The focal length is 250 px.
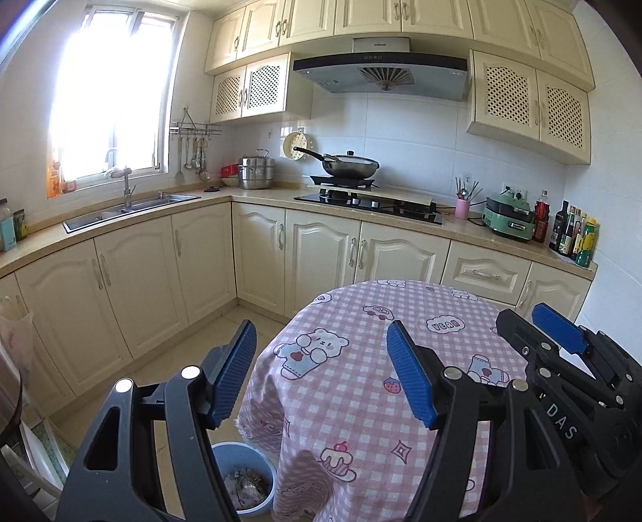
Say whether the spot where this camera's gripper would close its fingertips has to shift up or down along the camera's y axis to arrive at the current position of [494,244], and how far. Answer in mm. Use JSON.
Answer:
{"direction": "up", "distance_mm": 104}

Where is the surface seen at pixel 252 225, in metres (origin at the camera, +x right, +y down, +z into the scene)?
(-0.398, -0.207, 1.405)

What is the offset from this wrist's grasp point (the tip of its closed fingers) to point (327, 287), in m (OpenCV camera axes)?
(0.035, 0.104, 1.175)

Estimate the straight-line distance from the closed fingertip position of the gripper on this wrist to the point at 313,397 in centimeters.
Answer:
22.4

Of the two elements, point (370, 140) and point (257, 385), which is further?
point (370, 140)

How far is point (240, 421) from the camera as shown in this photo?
1.732 ft

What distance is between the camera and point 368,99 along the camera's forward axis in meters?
1.392

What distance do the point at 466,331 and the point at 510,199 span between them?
860 mm

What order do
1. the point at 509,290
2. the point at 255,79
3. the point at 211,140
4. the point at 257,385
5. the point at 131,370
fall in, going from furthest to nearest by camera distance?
the point at 211,140
the point at 255,79
the point at 131,370
the point at 509,290
the point at 257,385

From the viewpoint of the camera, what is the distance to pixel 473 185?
124.5 cm

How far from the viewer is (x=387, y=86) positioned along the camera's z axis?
113.1 cm

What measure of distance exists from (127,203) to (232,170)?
2.932 feet

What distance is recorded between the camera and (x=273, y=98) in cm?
135.6

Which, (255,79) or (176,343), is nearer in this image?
(176,343)

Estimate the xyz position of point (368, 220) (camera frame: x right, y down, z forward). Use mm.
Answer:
(210, -183, 1083)

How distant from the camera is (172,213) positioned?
1059 millimetres

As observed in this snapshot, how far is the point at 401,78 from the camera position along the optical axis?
3.531 feet

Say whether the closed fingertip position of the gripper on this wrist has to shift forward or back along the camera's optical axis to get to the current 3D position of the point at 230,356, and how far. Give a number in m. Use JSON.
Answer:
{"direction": "back", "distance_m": 0.037}

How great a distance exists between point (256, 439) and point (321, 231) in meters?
0.951

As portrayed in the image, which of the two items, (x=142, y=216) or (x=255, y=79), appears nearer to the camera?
(x=142, y=216)

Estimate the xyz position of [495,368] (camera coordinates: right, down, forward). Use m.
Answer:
(0.314, 0.193, 0.335)

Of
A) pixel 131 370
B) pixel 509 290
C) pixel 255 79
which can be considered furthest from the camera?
pixel 255 79

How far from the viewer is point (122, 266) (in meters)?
0.852

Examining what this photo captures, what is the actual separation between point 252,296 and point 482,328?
1417mm

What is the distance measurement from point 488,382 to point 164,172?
6.609ft

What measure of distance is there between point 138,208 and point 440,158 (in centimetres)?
180.4

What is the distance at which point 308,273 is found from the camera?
1.332 metres
